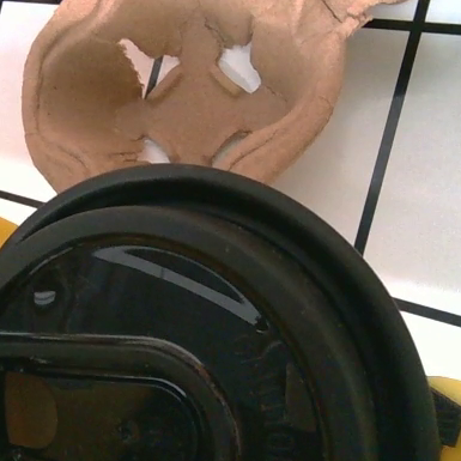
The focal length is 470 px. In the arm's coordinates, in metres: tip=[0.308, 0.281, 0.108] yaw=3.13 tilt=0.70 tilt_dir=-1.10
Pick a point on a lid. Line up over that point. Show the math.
Lid: at (175, 334)
Going straight down, the gripper lands at: (173, 404)
Offset right in the picture ≈ 0.008 m
Offset up in the picture ≈ 0.015 m
Picture right, in the arm's axes = (cos(yaw), sin(yaw)) = (cos(3.13), sin(3.13)) = (-1.000, 0.012)
Picture up, in the arm's axes = (-sin(yaw), cos(yaw)) = (-0.012, -1.000)
Move = offset right × picture right + offset up × picture up = 0.008 × (-1.000, 0.012) + 0.015 × (-0.012, -1.000) = (-0.008, -0.015) m
Target = tip + move = (0.308, 0.281) + (-0.008, -0.015) = (0.300, 0.266) m
Distance to move = √((-0.008)² + (-0.015)²) = 0.017 m
Lined up before the move (within 0.02 m)? 0.017 < 0.02, so yes
